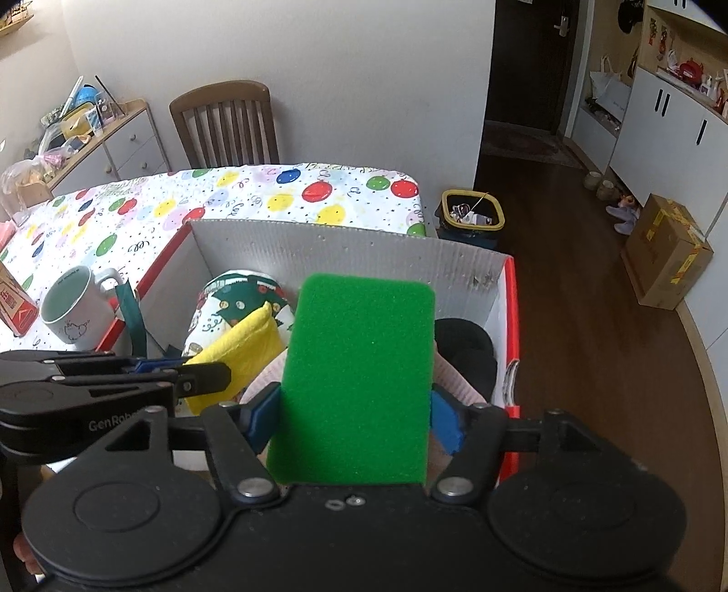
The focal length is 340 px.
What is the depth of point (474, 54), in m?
0.821
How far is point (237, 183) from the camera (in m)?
0.498
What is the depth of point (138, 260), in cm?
41.1
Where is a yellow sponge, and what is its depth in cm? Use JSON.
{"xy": [251, 344], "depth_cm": 22.7}
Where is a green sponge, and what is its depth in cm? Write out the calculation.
Pixel: (357, 375)
Edge pixels: (283, 377), (430, 387)
Apparent span = sqrt((430 - 283)^2 + (387 - 377)^2) = 147 px
True span: about 5.7 cm
Depth = focal length * true span / apparent span = 340 * 5.7 / 147 = 13.2 cm
